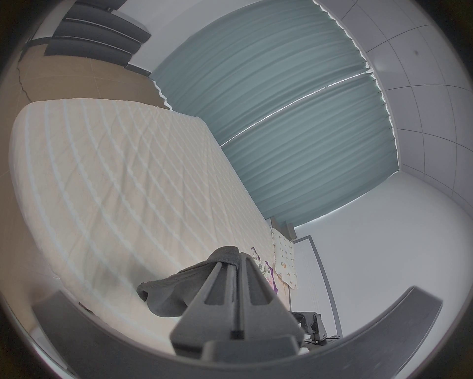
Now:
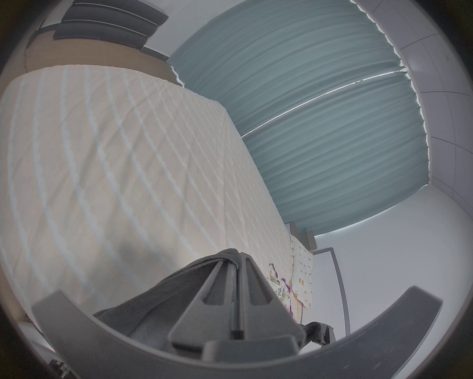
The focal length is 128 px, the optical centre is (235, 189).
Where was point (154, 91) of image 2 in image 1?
[151, 120]
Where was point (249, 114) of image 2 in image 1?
[227, 125]
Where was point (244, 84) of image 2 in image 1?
[221, 98]
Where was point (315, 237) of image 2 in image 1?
[295, 228]
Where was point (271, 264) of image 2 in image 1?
[252, 248]
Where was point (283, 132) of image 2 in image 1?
[256, 139]
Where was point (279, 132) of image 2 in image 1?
[253, 139]
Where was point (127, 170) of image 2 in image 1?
[147, 181]
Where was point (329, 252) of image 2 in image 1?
[307, 240]
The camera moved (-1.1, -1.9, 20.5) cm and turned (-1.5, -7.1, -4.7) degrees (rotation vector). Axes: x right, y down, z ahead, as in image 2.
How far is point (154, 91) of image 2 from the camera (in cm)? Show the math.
Same point in image 1: (151, 120)
Lens distortion: too large to triangulate
Depth ≈ 38.3 cm
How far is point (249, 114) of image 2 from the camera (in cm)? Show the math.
Same point in image 1: (227, 125)
Lens distortion: too large to triangulate
Depth ≈ 131.4 cm
